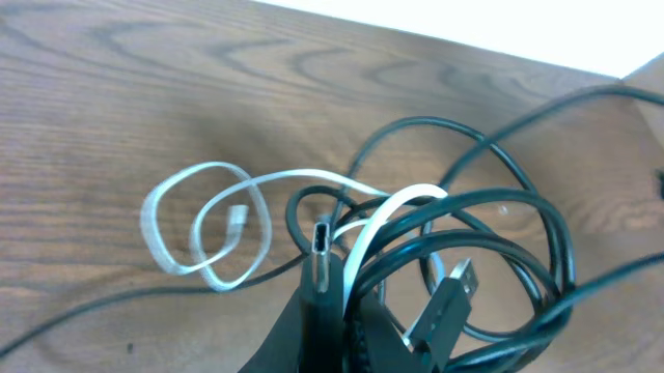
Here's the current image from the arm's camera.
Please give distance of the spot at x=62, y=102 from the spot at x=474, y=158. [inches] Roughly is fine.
18 inches.
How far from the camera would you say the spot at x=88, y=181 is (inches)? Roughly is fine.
11 inches.
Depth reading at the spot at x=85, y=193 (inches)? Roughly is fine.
11 inches.
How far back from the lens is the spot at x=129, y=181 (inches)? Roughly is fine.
11 inches.
